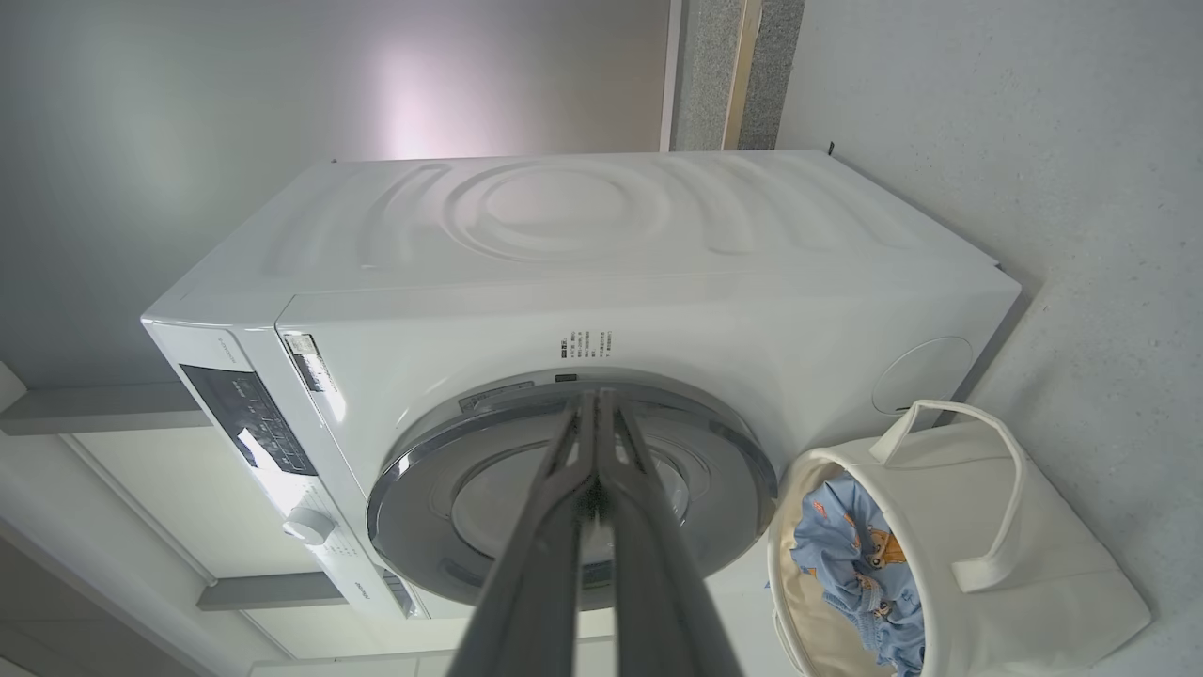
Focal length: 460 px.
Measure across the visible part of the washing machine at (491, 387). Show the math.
Real size ≈ 80.2 cm
Opposite edges: (195, 397), (966, 373)
Apparent size = √((966 - 195)² + (397 - 373)²) = 771 px
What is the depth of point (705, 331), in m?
0.421
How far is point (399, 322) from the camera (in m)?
0.389
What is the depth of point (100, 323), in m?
1.270
